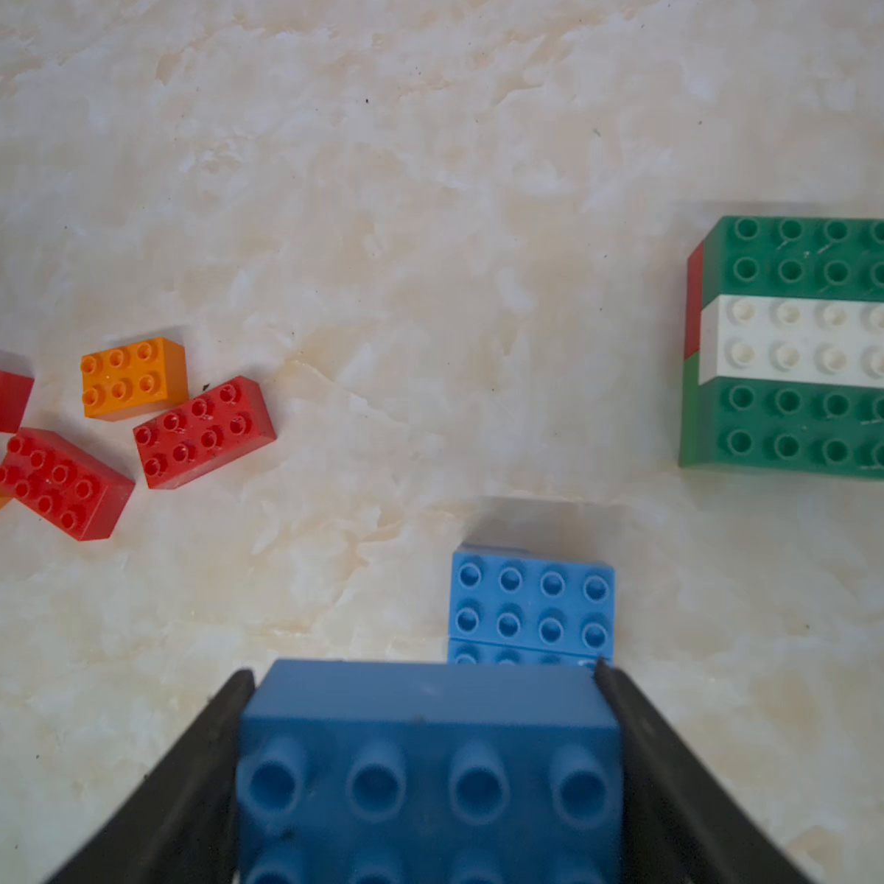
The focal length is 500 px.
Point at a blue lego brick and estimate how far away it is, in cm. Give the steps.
Position in the image: (416, 771)
Opposite edges: (237, 772), (621, 772)
Apparent size = 621 - 237 = 384 px
Physical size ≈ 5.8 cm
Depth = focal length × physical size / apparent size = 500 × 5.8 / 384 = 7.6 cm
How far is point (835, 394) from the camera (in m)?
0.19
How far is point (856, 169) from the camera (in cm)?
24.1
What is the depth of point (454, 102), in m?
0.28
